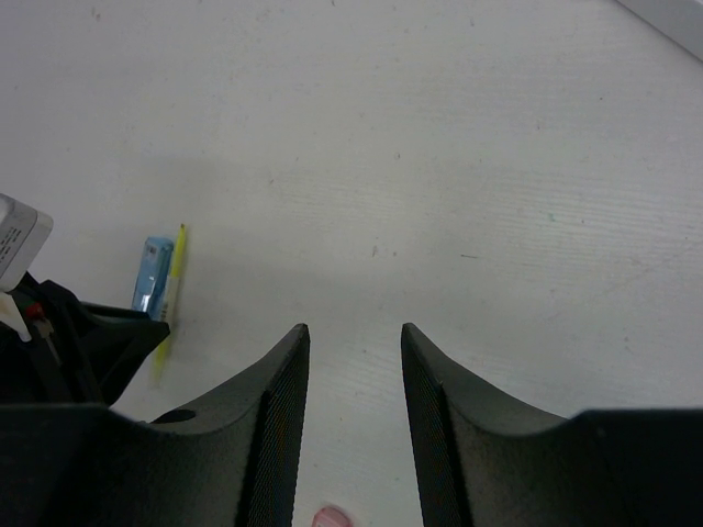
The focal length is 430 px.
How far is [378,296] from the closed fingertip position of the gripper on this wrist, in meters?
0.142

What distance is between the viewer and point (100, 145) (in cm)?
41.2

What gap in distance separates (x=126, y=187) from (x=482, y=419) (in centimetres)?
41.4

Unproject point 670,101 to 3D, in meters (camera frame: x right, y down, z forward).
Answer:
(0.164, -0.089, 0.225)

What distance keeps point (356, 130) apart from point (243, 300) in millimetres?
154

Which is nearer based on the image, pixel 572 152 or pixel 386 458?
pixel 572 152

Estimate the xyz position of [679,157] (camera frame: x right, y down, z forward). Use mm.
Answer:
(167, -59, 223)

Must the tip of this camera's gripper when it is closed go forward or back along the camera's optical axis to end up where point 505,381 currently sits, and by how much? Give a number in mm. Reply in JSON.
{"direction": "forward", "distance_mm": 106}

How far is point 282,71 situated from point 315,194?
101mm

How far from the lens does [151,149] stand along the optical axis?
15.12 inches

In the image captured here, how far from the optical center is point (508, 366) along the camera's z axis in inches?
10.05

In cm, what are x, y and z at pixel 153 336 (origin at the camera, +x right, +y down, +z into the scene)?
(-15.8, 5.1, 32.9)

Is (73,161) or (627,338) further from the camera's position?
(73,161)

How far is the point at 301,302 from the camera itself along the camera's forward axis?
0.315 m

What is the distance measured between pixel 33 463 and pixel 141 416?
15.90 inches

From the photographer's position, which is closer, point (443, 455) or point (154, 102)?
point (443, 455)

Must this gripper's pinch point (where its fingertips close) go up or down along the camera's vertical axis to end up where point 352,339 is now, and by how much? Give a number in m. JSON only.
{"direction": "down", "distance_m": 0.030}

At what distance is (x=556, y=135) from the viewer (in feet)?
0.813

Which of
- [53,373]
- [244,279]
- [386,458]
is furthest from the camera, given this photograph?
[244,279]

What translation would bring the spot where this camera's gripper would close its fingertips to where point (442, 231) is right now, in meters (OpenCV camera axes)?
(0.053, -0.043, 0.124)

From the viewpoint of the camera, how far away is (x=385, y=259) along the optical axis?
0.949 feet

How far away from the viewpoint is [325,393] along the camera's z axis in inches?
11.99

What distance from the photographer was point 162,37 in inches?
15.06

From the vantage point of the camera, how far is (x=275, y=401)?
0.286 ft

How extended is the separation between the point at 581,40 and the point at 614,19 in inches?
0.72

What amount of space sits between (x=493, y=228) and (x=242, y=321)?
199 mm

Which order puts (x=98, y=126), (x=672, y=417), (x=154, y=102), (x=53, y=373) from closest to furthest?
(x=672, y=417)
(x=53, y=373)
(x=154, y=102)
(x=98, y=126)
